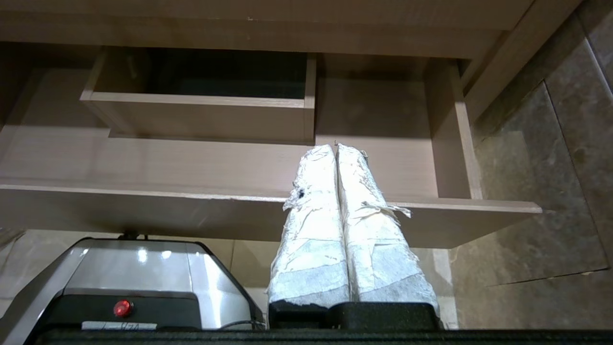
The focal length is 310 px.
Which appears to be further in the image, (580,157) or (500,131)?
(500,131)

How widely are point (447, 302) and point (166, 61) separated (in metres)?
0.901

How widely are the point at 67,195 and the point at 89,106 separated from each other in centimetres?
20.7

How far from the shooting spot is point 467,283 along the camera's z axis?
701 mm

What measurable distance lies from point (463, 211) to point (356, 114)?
33.7cm

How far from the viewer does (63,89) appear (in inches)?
25.96

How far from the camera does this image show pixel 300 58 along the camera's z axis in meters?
0.725

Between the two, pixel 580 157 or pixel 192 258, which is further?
pixel 192 258

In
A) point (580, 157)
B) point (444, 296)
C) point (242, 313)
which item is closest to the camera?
point (580, 157)

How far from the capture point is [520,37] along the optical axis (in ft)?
1.498

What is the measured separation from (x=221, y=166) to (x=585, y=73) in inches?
23.18

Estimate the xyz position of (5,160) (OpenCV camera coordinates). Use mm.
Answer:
(-600, -22, 600)

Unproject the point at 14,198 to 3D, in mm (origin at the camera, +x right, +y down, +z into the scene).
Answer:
(-417, 38, 429)

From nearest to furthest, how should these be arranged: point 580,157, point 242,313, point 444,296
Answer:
point 580,157, point 242,313, point 444,296

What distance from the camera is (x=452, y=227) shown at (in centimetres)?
44.7

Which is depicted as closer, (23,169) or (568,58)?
(568,58)

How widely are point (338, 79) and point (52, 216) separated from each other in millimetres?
605

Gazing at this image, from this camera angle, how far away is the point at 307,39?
0.483 metres

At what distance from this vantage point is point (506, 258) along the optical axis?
566mm

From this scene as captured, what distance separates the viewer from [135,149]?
2.010ft

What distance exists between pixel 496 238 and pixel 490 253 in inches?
1.47

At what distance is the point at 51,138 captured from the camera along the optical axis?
617mm

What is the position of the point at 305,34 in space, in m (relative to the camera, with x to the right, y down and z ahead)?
(-0.005, -0.213, 0.477)
